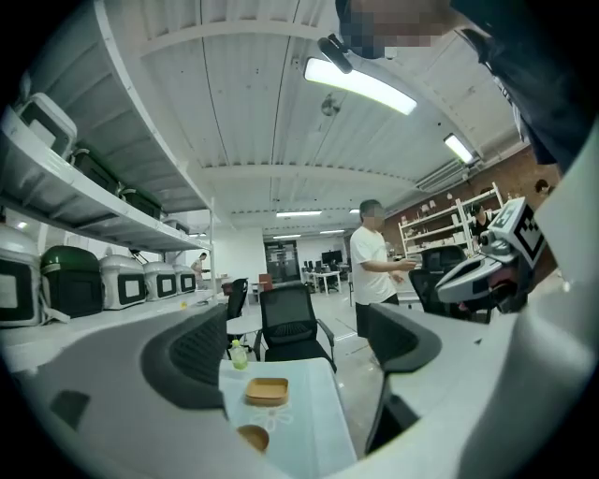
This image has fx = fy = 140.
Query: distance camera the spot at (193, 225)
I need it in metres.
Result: 3.57
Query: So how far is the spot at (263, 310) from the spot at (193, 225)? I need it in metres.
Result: 3.84
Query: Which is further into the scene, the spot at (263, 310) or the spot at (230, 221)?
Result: spot at (230, 221)
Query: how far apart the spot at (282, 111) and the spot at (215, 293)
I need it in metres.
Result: 2.09
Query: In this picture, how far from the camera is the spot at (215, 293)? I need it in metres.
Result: 1.18
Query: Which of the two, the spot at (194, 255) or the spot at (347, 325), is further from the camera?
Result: spot at (194, 255)
